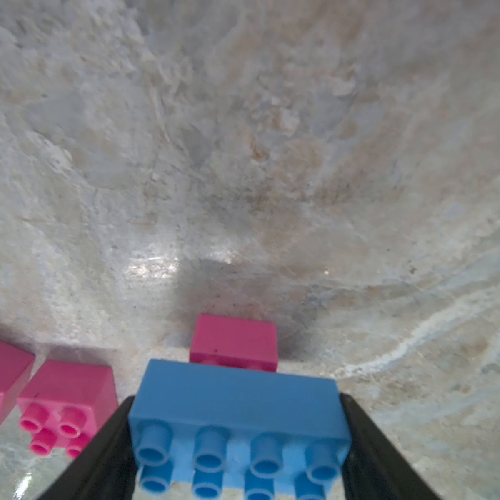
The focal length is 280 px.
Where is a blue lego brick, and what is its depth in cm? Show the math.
Location: (251, 431)
Opposite edges: (129, 423), (349, 447)
Apparent size = √((349 − 129)² + (447 − 423)²) = 221 px
Real size ≈ 6.2 cm
Depth = focal length × real size ÷ apparent size = 280 × 6.2 ÷ 221 = 7.9 cm
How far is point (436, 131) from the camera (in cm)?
8.1
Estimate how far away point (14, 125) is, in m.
0.086
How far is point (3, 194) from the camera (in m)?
0.096
